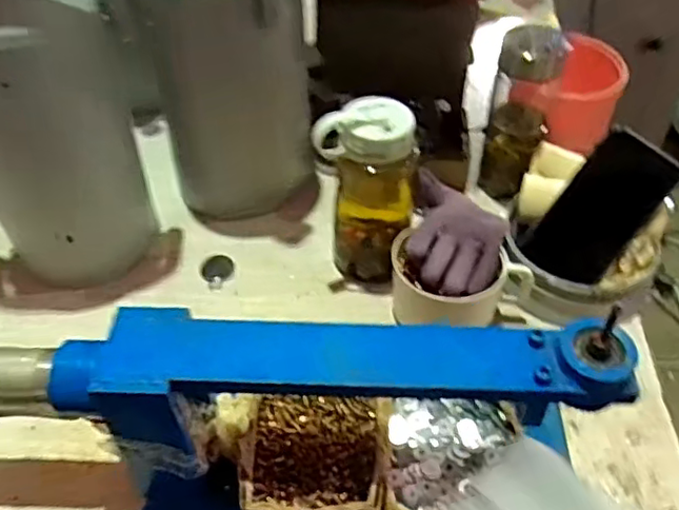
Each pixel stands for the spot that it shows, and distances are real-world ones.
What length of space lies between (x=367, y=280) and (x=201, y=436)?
0.848 feet

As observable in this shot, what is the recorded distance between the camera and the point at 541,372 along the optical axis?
16.34 inches

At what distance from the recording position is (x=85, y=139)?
620mm

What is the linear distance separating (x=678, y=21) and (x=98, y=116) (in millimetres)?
1147

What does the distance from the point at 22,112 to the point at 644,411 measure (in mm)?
610

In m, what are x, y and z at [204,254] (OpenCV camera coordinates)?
(-0.151, -0.001, 0.742)

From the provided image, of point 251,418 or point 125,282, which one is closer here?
point 251,418

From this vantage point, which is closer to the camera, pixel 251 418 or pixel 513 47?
pixel 251 418

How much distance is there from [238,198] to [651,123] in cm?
99.7

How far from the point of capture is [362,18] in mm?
778

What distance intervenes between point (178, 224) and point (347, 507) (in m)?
0.416

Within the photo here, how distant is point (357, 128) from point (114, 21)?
230mm

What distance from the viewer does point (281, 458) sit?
522 mm

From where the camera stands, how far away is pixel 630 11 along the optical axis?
4.182 ft

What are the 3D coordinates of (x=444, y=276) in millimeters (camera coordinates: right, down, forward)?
(100, 20, 617)

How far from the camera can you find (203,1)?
0.591m

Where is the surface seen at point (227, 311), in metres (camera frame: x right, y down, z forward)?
(-0.113, 0.057, 0.666)

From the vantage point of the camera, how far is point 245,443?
0.519 meters

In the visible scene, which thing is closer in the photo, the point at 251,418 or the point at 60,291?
the point at 251,418

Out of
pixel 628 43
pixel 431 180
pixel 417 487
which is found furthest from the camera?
pixel 628 43

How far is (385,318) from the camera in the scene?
2.195ft

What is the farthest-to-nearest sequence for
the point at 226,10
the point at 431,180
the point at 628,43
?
the point at 628,43
the point at 431,180
the point at 226,10

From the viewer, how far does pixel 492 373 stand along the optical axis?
42.6 centimetres
